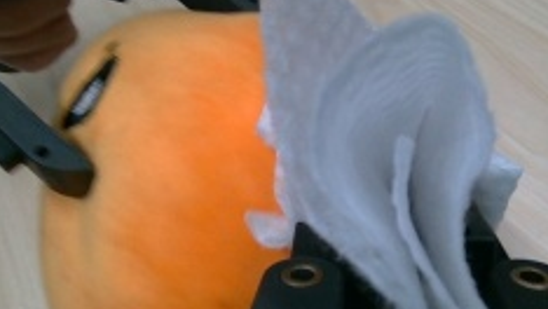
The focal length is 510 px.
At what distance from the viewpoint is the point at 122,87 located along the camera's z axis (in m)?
0.138

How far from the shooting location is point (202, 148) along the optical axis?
0.120 metres

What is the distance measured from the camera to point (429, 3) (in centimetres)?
27.4

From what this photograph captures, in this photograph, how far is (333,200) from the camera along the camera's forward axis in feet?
0.255

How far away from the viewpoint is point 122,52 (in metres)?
0.137

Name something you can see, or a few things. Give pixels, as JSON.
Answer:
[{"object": "white wipe", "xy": [392, 143]}]

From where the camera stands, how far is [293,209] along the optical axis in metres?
0.084

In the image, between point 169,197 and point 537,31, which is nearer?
point 169,197

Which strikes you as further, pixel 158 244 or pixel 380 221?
pixel 158 244

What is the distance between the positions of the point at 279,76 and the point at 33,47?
16.9 cm

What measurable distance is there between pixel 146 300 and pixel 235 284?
0.059 feet

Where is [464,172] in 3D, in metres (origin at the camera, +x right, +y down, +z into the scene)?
(0.029, 0.003, 0.074)

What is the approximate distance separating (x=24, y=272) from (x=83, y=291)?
0.116 m

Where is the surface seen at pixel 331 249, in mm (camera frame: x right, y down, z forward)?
(9, 15, 78)

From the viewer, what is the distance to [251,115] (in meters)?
0.113

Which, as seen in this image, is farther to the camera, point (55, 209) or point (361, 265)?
point (55, 209)

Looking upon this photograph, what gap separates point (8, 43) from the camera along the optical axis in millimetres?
214

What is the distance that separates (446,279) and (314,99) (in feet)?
0.115
